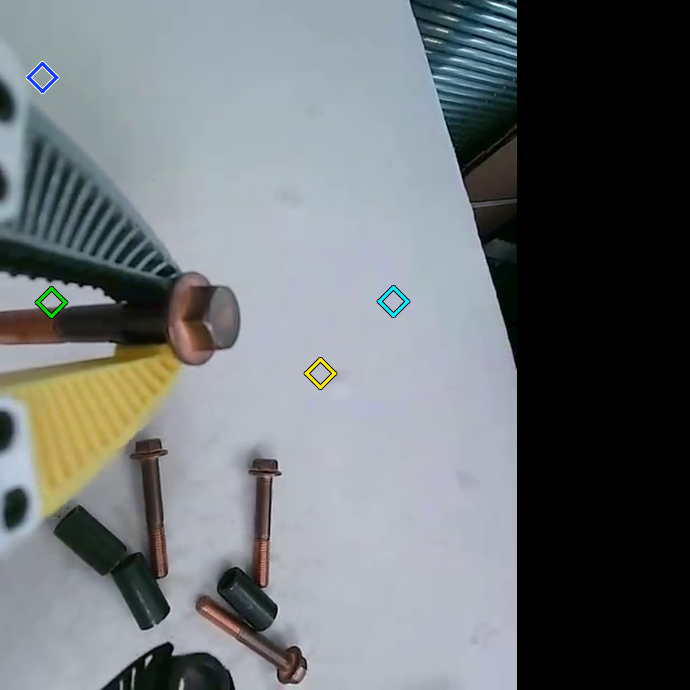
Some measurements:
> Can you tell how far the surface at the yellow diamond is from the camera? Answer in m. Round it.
~0.33 metres
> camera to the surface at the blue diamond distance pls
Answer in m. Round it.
~0.32 metres
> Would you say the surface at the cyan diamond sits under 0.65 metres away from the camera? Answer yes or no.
Yes
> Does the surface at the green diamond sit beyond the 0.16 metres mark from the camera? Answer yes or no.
Yes
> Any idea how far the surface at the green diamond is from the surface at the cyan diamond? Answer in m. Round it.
~0.25 metres
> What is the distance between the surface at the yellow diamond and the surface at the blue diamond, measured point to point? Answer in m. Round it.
~0.27 metres
